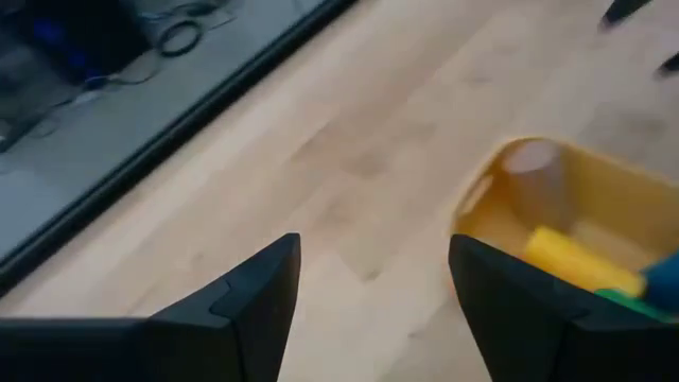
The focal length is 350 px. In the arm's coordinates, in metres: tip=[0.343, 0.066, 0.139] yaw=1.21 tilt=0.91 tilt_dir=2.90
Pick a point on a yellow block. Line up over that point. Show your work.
Yellow block: at (555, 254)
Going straight down, the gripper lands at: (392, 334)
Gap right in the picture ≈ 0.103 m
Gap up in the picture ≈ 0.037 m
Picture right, in the arm's axes = (cos(yaw), sin(yaw)) = (cos(1.21), sin(1.21)) = (0.353, 0.936)
Picture up, in the arm's axes = (-sin(yaw), cos(yaw)) = (-0.936, 0.353)
Move = gap right × picture right + gap up × picture up = 0.103 × (0.353, 0.936) + 0.037 × (-0.936, 0.353) = (0.002, 0.109) m
New position = tip + move = (0.343, 0.066) + (0.002, 0.109) = (0.345, 0.175) m
Length of the move = √(0.002² + 0.109²) = 0.109 m
Lined up before moving (within 0.02 m)? 0.109 ≥ 0.02, so no
